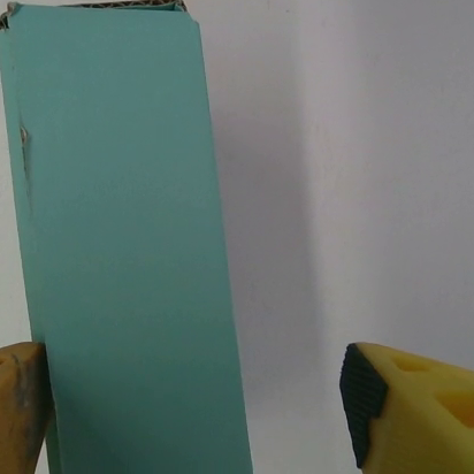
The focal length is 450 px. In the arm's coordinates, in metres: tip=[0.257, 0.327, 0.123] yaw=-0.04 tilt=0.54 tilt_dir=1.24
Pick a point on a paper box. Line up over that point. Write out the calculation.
Paper box: at (122, 221)
Where the gripper would land: (198, 369)
Offset right in the picture ≈ -0.016 m
Offset up in the picture ≈ 0.030 m
Picture right, in the arm's axes = (cos(yaw), sin(yaw)) = (cos(-0.04), sin(-0.04)) = (0.999, -0.040)
Picture up, in the arm's axes = (-sin(yaw), cos(yaw)) = (0.040, 0.999)
Move = offset right * picture right + offset up * picture up = -0.016 * (0.999, -0.040) + 0.030 * (0.040, 0.999) = (-0.015, 0.031) m
Target = tip + move = (0.257, 0.327) + (-0.015, 0.031) = (0.242, 0.358) m
Distance to move = sqrt((-0.015)^2 + 0.031^2) = 0.034 m
Lined up to begin with (within 0.02 m)? 0.034 >= 0.02, so no
